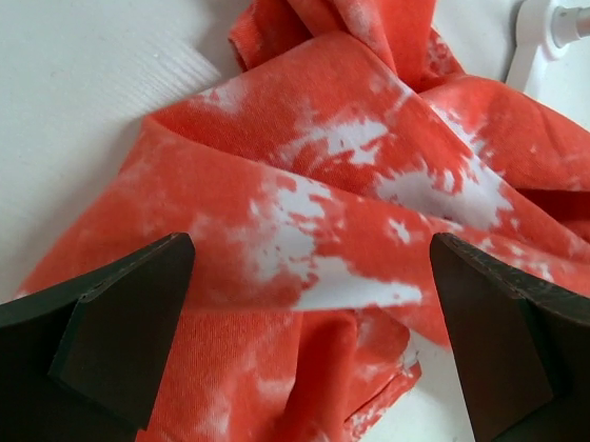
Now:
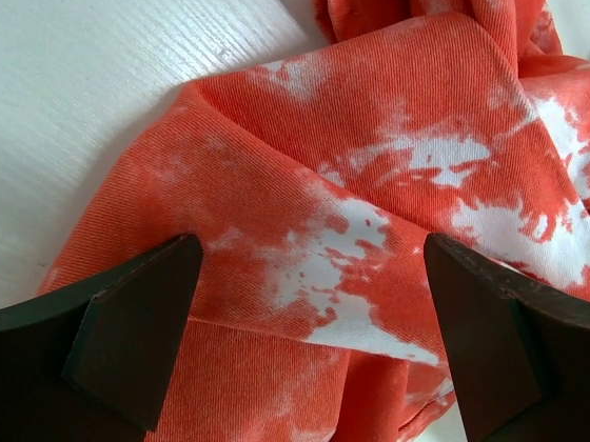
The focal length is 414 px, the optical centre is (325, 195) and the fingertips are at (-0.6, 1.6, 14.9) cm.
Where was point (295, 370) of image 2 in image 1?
[257, 333]
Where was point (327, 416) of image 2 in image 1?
[287, 367]
